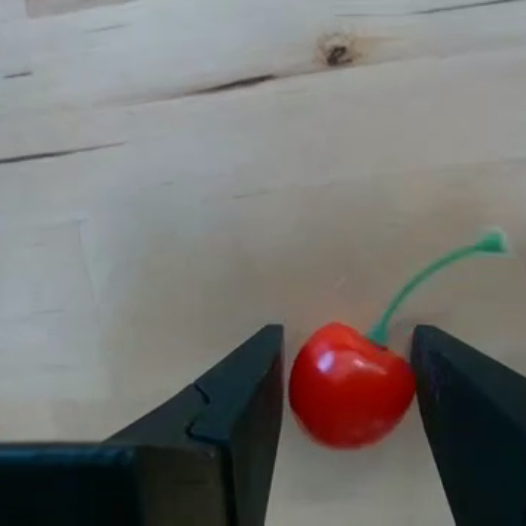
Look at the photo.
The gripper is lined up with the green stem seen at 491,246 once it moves 3 cm right and 2 cm up.
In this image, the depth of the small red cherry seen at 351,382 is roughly 9 cm.
